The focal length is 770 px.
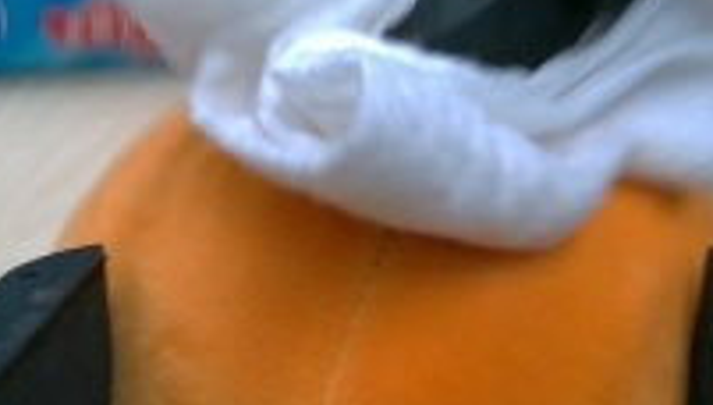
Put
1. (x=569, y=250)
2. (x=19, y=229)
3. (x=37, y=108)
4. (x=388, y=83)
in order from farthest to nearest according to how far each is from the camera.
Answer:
(x=37, y=108), (x=19, y=229), (x=569, y=250), (x=388, y=83)

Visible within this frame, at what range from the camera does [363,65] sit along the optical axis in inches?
2.76

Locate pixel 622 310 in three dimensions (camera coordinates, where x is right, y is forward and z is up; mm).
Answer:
(31, 91, -13)

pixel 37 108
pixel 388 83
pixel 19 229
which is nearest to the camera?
pixel 388 83

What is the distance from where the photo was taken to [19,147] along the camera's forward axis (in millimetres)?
268

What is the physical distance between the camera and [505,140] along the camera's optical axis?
0.08m

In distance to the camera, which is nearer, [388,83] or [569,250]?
[388,83]

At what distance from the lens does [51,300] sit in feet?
0.25

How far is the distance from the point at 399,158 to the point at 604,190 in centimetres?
3.2

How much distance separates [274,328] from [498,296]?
25 mm

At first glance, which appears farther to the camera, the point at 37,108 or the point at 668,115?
the point at 37,108

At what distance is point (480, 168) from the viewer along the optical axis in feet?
0.26

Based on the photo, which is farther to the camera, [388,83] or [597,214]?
[597,214]

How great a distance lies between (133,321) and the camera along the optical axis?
8.7 cm

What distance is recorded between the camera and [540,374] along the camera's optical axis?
0.09 meters

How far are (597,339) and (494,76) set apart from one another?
32mm

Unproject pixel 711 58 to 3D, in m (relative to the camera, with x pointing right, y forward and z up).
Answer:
(0.044, 0.097, 0.018)

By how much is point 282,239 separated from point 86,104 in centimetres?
22.2

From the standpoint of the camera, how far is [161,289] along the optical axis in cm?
8.7

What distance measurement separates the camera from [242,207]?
8.8 centimetres

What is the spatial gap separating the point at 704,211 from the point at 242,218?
0.200ft

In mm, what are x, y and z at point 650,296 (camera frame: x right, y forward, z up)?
(33, 86, -11)

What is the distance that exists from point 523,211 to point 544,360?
17 millimetres
